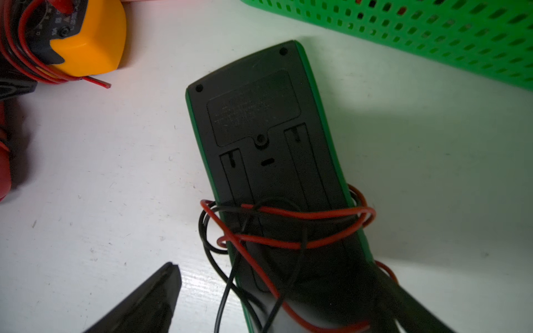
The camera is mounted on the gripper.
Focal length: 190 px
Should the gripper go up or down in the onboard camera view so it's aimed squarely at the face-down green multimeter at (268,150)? up
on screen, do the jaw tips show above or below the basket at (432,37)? below
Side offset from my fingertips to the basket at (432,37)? right 0.100 m
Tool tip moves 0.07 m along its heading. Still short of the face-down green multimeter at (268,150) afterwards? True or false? false
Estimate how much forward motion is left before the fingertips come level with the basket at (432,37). 0.073 m
